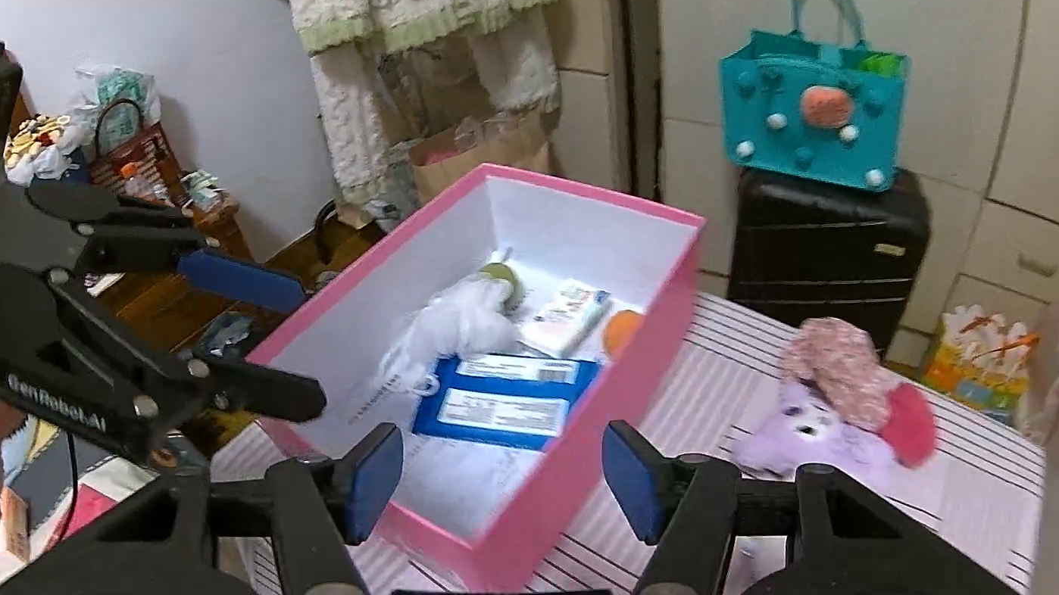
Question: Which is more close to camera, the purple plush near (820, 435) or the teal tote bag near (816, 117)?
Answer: Should be the purple plush.

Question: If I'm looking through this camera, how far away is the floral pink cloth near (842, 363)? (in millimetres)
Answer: Somewhere near 317 millimetres.

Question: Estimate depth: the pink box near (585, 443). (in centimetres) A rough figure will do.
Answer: I'd say 30 centimetres.

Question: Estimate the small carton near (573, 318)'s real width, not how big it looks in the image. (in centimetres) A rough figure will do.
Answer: Best guess: 4 centimetres.

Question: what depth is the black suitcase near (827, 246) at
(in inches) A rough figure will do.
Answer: Depth: 32 inches.

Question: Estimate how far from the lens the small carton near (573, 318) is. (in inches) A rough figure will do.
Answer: Somewhere near 17 inches.

